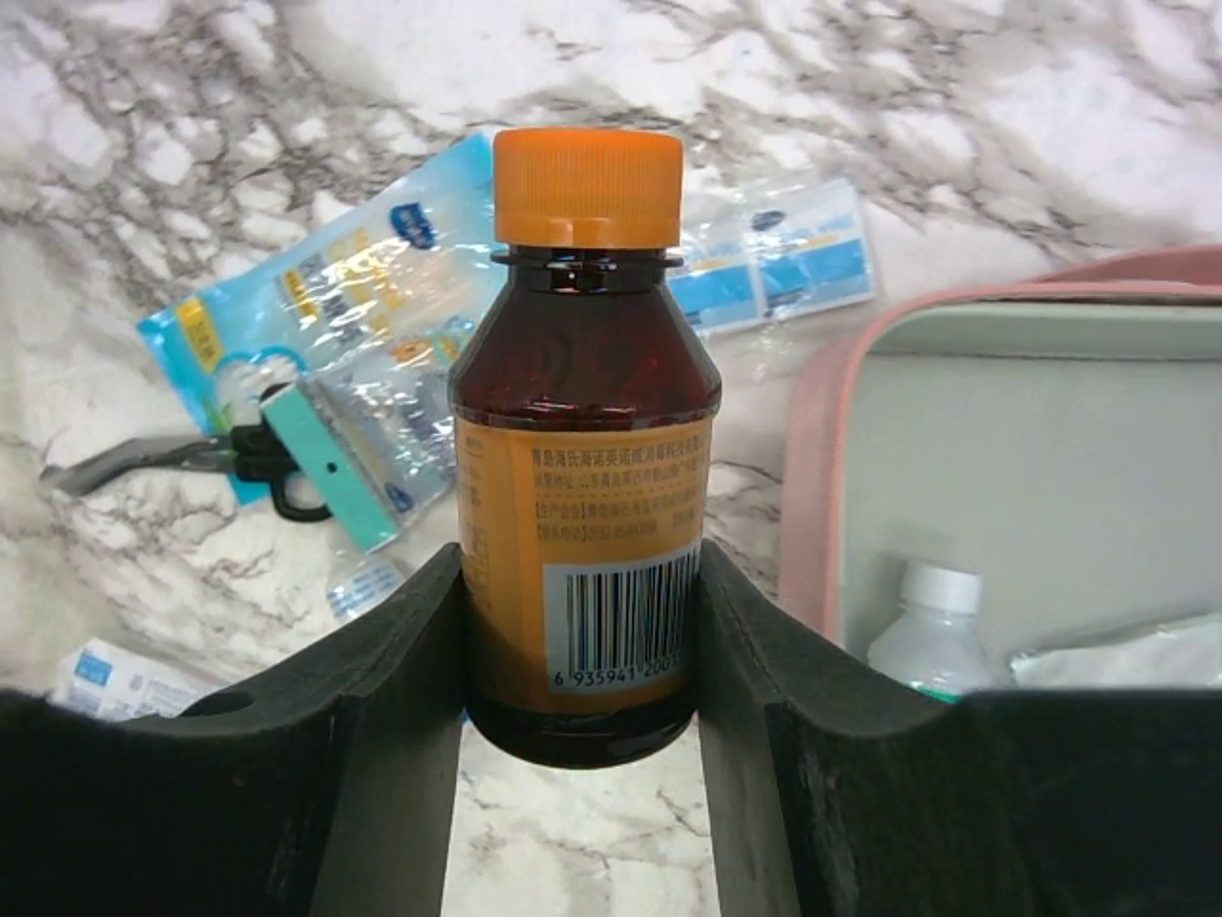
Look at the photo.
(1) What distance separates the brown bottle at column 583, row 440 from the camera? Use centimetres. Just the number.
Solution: 10.4
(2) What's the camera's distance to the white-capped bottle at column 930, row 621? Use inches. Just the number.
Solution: 11.4
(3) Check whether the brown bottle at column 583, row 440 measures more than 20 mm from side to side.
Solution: Yes.
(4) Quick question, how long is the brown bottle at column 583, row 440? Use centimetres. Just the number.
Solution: 9.5
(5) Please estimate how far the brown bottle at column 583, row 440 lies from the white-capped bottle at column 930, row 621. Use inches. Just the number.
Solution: 9.2
